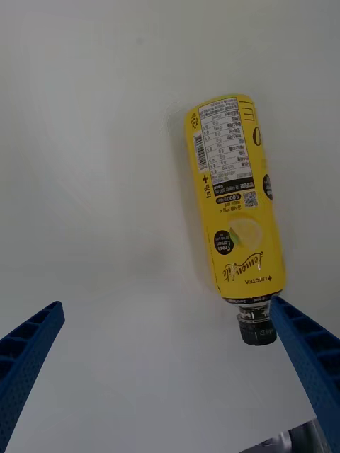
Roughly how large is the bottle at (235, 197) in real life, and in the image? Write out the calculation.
Actual size: about 20.4 cm
Edge pixels: (216, 97), (263, 344)
Size in pixels = sqrt((263 - 216)^2 + (344 - 97)^2) = 251 px
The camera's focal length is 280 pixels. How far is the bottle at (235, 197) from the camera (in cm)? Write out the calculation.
Depth = focal length * actual size / size in pixels = 280 * 20.4 / 251 = 22.8 cm
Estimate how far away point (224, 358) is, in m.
0.27
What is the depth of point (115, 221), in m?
0.26
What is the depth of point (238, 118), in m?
0.22
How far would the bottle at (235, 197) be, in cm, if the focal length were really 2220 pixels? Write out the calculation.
Depth = focal length * actual size / size in pixels = 2220 * 20.4 / 251 = 180.4 cm
